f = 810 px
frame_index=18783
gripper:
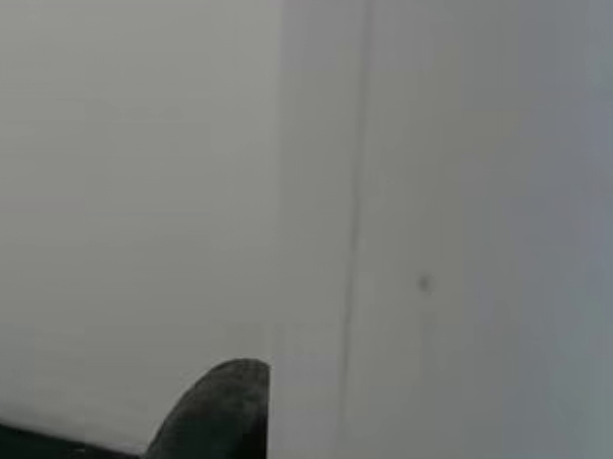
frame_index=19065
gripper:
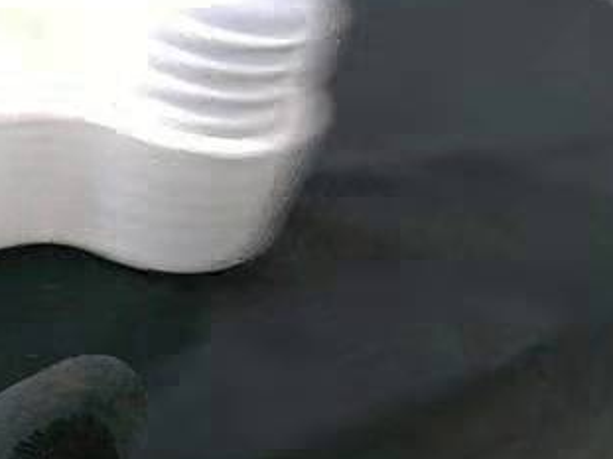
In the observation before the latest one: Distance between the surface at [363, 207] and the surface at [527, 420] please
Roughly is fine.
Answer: 2 centimetres
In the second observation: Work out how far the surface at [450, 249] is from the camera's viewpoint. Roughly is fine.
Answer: 27 centimetres
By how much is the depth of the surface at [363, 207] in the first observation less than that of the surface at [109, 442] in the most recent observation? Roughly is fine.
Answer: 3 centimetres
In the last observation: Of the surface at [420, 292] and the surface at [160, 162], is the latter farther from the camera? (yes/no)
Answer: no
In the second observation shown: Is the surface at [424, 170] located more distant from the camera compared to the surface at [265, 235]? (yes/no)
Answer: yes
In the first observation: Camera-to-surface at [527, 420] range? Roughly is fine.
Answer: 6 centimetres
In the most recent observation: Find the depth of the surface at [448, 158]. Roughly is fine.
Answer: 31 centimetres
